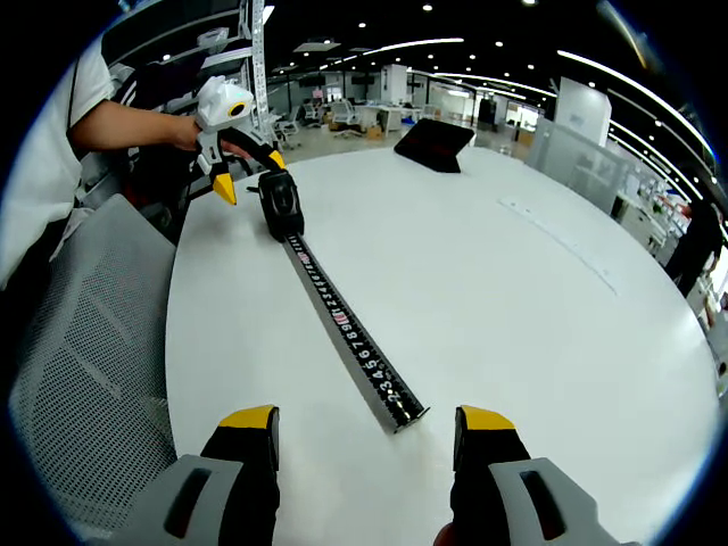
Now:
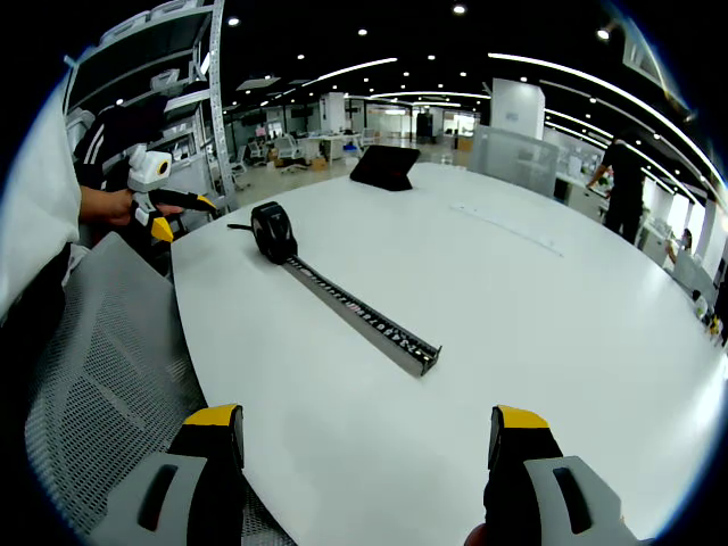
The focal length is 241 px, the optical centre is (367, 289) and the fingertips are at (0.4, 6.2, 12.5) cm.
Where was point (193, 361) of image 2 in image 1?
[167, 338]
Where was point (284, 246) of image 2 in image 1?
[287, 222]
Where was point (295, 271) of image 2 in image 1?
[293, 254]
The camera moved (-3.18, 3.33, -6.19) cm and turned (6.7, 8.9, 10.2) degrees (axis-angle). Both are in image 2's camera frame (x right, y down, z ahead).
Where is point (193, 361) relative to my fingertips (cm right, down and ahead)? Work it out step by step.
In image 1: (167, 338)
Lens distortion: too large to triangulate
Depth by eye ≈ 20.3 cm
Right of the camera ≈ -18.8 cm
Down from the camera ≈ 7.7 cm
From the fingertips = (right, down, depth) − fingertips = (-18.8, 7.7, 20.3) − (0.4, 6.2, 12.5) = (-19.2, 1.5, 7.8) cm
Between the fingers? no
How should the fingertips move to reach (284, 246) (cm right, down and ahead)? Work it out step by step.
In image 1: (287, 222)
Lens distortion: small
Corrected for the turn = (287, 222) rotated by (-6.7, -8.9, -10.2) degrees = (236, 267)
Shift in x = 236 − 284 = -48 px
Pixels from centre = 236 − 367 = -131 px
Depth = (focal length × move right − pixels from centre × move ahead) ÷ shift = (241 × (-3.18) − (-131) × (-6.19)) ÷ (-48) = (-766.38 − 810.89) ÷ (-48) = -1577.27 ÷ (-48) = 32.9 cm
Right of the camera ≈ -11.9 cm
Down from the camera ≈ -6.3 cm
From the fingertips = (right, down, depth) − fingertips = (-11.9, -6.3, 32.9) − (0.4, 6.2, 12.5) = (-12.3, -12.5, 20.4) cm
Between the fingers? no
